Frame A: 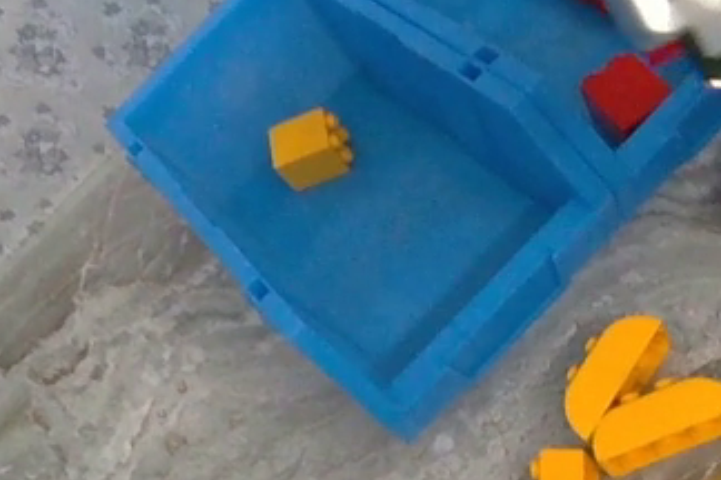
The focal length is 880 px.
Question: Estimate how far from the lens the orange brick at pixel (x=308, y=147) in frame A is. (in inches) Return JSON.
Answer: {"estimate_in": 21.2}

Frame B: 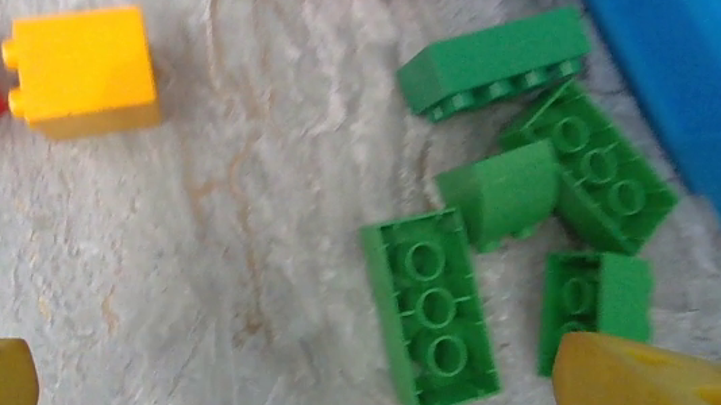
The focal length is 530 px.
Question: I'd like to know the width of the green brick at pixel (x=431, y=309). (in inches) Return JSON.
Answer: {"estimate_in": 1.3}

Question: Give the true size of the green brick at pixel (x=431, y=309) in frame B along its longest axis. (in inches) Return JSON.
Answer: {"estimate_in": 2.5}

